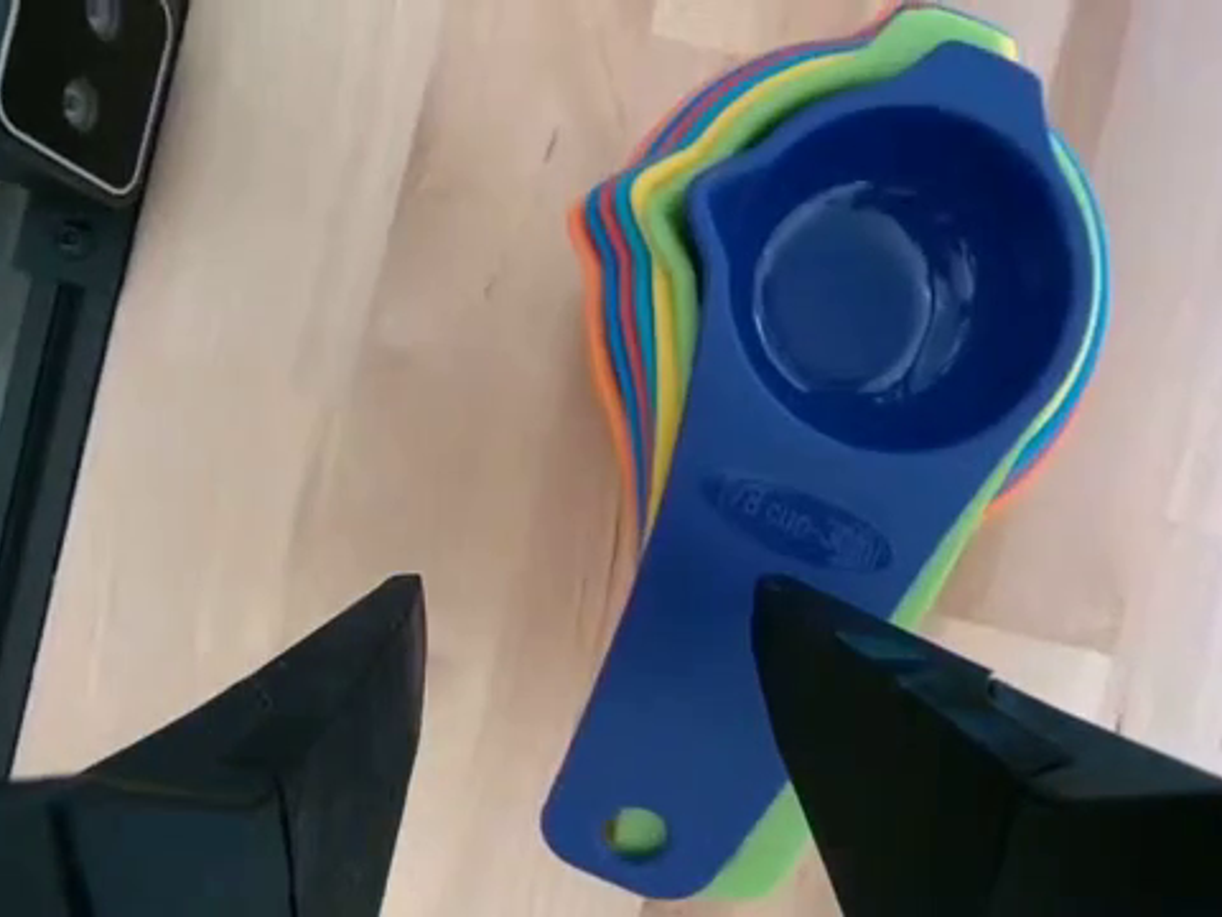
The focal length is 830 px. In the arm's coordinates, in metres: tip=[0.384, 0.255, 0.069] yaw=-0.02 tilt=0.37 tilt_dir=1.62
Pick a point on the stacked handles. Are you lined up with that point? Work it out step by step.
Stacked handles: pixel (706, 689)
Where the gripper would land: (579, 548)
Gap right in the picture ~ 0.015 m
Gap up in the picture ~ -0.015 m
Picture right, in the arm's axes = (cos(yaw), sin(yaw)) = (cos(-0.02), sin(-0.02)) = (1.000, -0.020)
Picture up, in the arm's axes = (-sin(yaw), cos(yaw)) = (0.020, 1.000)
Move = gap right * picture right + gap up * picture up = 0.015 * (1.000, -0.020) + (-0.015) * (0.020, 1.000) = (0.015, -0.015) m
Target = tip + move = (0.384, 0.255) + (0.015, -0.015) = (0.399, 0.240) m
Distance to move = sqrt(0.015**2 + (-0.015)**2) = 0.021 m
Lined up (within 0.02 m)? 0.021 >= 0.02, so no
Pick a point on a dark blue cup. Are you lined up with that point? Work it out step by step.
Dark blue cup: pixel (874, 255)
Where the gripper would land: (579, 548)
Gap right in the picture ~ 0.042 m
Gap up in the picture ~ 0.051 m
Picture right, in the arm's axes = (cos(yaw), sin(yaw)) = (cos(-0.02), sin(-0.02)) = (1.000, -0.020)
Picture up, in the arm's axes = (-sin(yaw), cos(yaw)) = (0.020, 1.000)
Move = gap right * picture right + gap up * picture up = 0.042 * (1.000, -0.020) + 0.051 * (0.020, 1.000) = (0.043, 0.050) m
Target = tip + move = (0.384, 0.255) + (0.043, 0.050) = (0.427, 0.305) m
Distance to move = sqrt(0.043**2 + 0.050**2) = 0.066 m
Lined up (within 0.02 m)? 0.066 >= 0.02, so no
